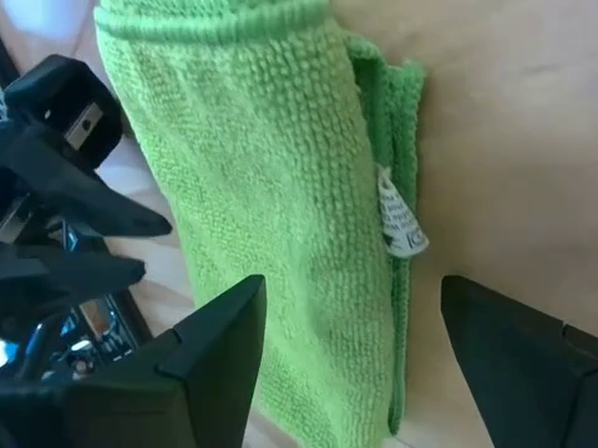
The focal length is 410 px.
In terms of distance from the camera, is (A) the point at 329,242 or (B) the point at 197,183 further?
(B) the point at 197,183

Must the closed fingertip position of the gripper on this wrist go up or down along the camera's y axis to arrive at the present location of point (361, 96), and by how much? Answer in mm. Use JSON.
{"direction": "up", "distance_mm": 46}

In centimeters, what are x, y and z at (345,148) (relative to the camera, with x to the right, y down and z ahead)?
(1.0, -1.6, 8.7)

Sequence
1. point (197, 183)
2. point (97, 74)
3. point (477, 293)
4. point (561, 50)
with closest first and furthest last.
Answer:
point (561, 50) → point (477, 293) → point (197, 183) → point (97, 74)

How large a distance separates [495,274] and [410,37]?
0.051 meters

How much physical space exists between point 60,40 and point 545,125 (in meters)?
0.269

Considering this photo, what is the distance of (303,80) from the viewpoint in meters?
0.081

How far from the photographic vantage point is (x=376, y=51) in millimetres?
81

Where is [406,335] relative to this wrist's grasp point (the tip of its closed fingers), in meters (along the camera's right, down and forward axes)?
(0.012, 0.013, 0.003)

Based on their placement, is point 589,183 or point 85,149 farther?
point 85,149

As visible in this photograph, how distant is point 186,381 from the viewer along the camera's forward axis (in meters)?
0.057

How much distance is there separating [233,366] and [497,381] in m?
0.053

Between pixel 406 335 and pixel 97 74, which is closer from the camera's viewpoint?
pixel 406 335

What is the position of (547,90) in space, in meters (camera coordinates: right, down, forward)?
(0.041, -0.022, 0.063)

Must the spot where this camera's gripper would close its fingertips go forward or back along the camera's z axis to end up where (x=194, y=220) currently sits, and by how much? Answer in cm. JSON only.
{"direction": "forward", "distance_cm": 4.3}

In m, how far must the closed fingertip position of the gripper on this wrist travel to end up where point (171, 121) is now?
0.077

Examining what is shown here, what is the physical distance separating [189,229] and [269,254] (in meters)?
0.044

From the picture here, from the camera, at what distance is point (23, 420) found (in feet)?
0.120

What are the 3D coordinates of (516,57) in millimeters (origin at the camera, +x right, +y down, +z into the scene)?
(36, -28, 65)

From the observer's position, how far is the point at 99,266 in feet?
0.597

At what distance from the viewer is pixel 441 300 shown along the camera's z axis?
0.102 m

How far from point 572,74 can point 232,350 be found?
0.073 meters

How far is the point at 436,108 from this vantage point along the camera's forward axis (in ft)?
0.259

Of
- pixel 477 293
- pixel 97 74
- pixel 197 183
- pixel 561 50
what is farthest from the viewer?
pixel 97 74

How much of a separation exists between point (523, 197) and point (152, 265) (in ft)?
0.837

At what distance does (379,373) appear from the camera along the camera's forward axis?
0.113m

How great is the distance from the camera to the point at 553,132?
65 mm
